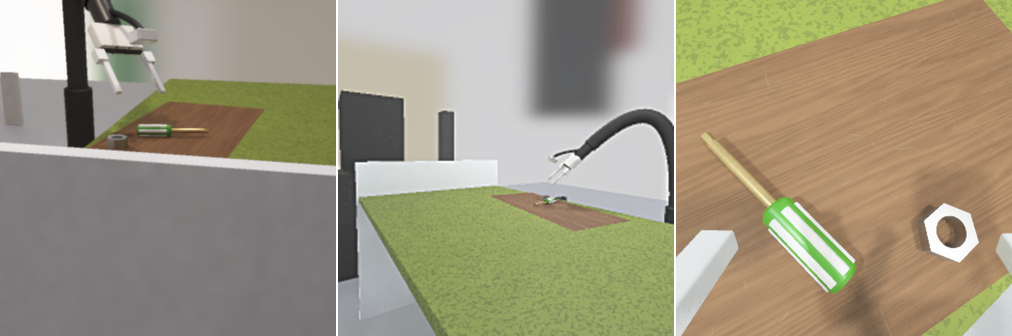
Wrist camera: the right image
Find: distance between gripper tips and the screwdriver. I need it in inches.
The distance separating the screwdriver from the fingertips is 3.4 in.
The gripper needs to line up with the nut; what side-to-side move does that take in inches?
Taken left-right from the claw, the nut is located 3.0 in to the right.
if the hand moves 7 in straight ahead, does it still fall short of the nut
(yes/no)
No.
